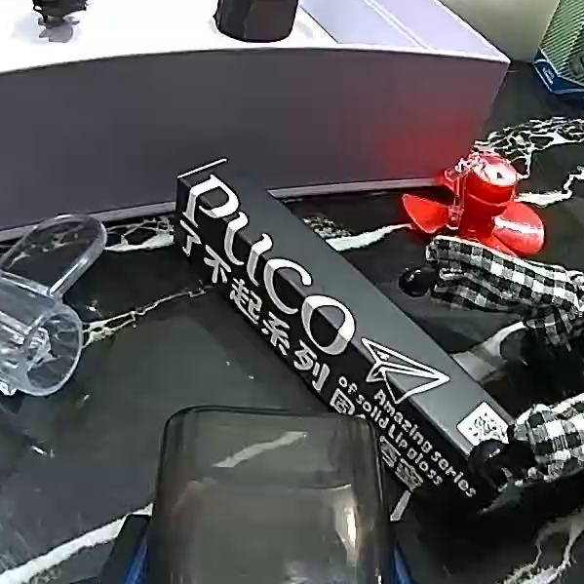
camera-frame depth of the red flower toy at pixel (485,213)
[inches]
about 7.4 inches
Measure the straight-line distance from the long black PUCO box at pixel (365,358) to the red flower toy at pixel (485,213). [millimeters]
about 91 millimeters
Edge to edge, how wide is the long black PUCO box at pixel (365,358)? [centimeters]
about 2.9 centimeters
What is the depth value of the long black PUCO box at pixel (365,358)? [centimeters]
about 13.4 centimeters
